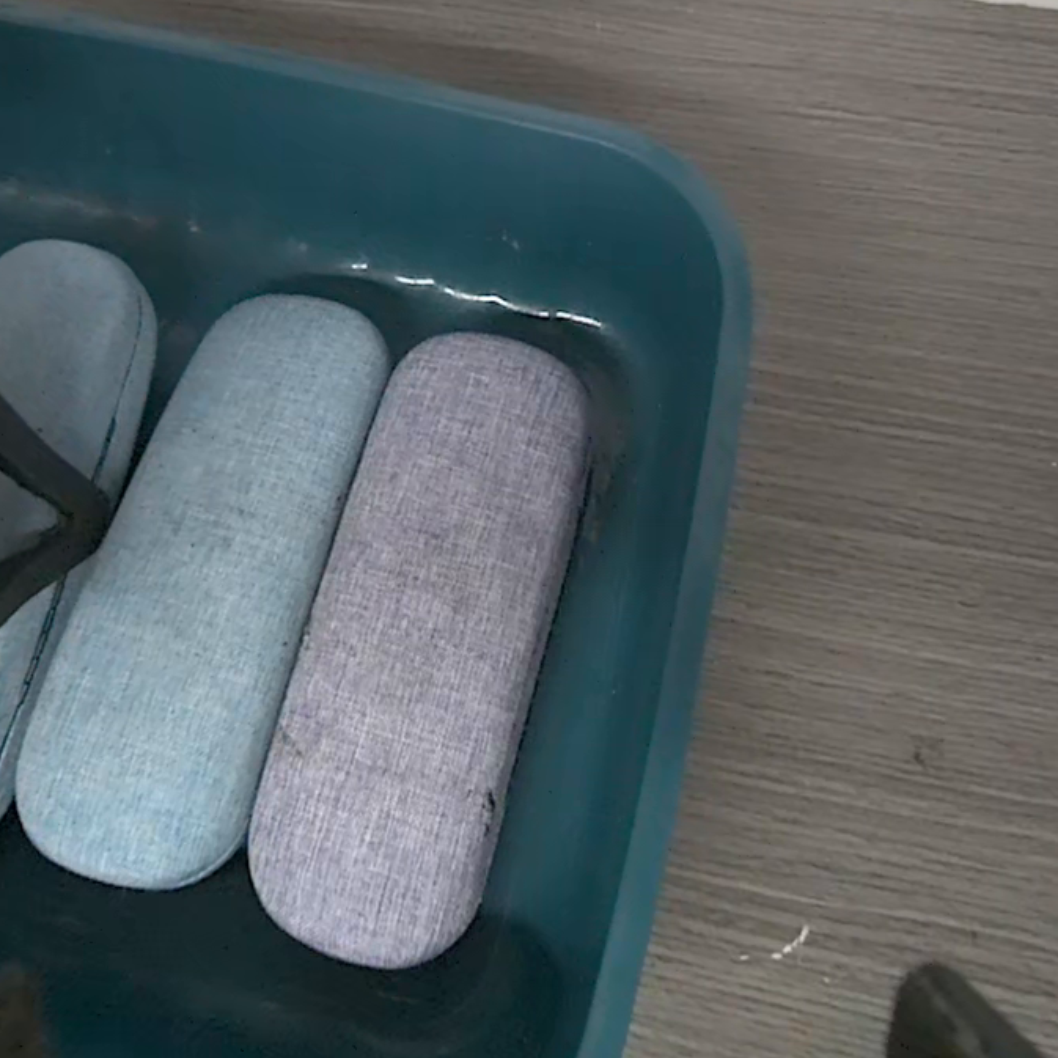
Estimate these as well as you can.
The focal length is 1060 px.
Which way should the heathered light-blue oblong fabric case at (175, 656) slide to reach the nearer side edge of the photo, right or left?
Answer:
left
With col = int(2 * x / width), which index would the heathered light-blue oblong fabric case at (175, 656) get, column 0 or column 1?
Answer:
column 0
